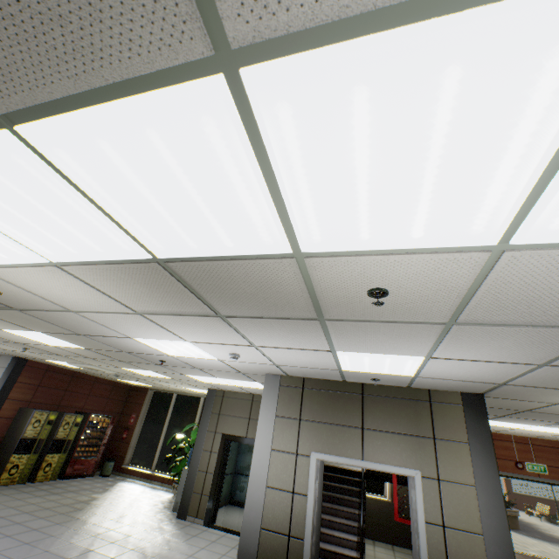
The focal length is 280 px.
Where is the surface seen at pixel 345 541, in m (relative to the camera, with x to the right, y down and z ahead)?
(1.35, 5.35, 5.71)

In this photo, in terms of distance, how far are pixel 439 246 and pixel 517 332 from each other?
1386 mm

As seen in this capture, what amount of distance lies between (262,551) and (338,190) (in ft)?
16.7

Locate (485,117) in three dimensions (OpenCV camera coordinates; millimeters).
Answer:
(625, -493, 850)

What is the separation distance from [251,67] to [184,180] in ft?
1.88

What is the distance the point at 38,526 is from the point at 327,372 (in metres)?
6.89

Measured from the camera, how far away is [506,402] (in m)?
4.46

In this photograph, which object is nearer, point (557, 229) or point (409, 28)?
point (409, 28)

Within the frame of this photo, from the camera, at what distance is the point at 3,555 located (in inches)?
179

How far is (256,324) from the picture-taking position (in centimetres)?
284

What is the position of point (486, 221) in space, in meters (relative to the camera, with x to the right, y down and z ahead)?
(0.90, -0.25, 1.21)

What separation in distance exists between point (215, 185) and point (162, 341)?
11.4 feet

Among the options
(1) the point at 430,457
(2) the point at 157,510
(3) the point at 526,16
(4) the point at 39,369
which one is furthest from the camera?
(4) the point at 39,369

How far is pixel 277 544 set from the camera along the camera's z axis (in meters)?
3.96

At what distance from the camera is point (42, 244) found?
6.45 ft

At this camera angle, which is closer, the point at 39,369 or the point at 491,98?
the point at 491,98

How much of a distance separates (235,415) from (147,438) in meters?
5.92

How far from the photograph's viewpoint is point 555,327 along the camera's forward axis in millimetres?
2006

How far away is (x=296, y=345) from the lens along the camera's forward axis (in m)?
3.30

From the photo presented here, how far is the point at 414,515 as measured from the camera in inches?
149

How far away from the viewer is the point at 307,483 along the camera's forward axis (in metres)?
4.22

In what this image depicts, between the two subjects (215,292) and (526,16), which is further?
(215,292)

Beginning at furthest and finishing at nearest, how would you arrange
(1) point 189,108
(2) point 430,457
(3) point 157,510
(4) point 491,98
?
1. (3) point 157,510
2. (2) point 430,457
3. (1) point 189,108
4. (4) point 491,98
